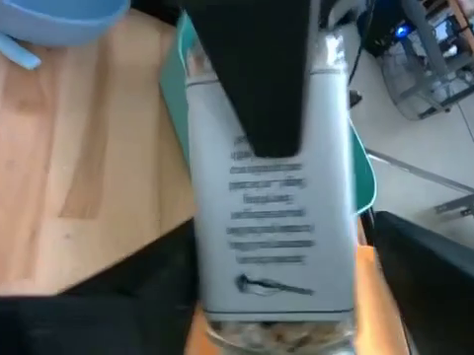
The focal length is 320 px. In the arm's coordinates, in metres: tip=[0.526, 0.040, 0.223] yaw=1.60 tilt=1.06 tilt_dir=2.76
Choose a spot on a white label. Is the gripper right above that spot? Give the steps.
White label: pixel (276, 220)
Where the gripper would land: (121, 319)
Error right in the picture: about -0.022 m (measured parallel to the ground, though from here the point appears right of the landing spot)
Error up in the picture: about -0.008 m (measured parallel to the ground, though from here the point appears above the landing spot)
Picture right, in the arm's axes = (cos(yaw), sin(yaw)) = (cos(1.60), sin(1.60)) = (-0.029, 1.000)
Picture up, in the arm's axes = (-sin(yaw), cos(yaw)) = (-1.000, -0.029)
Move = error right * picture right + error up * picture up = -0.022 * (-0.029, 1.000) + (-0.008) * (-1.000, -0.029) = (0.009, -0.022) m
Target = tip + move = (0.526, 0.040) + (0.009, -0.022) = (0.535, 0.018) m
Distance to move = sqrt(0.009^2 + (-0.022)^2) = 0.024 m
Lined up (within 0.02 m)? 0.024 >= 0.02, so no
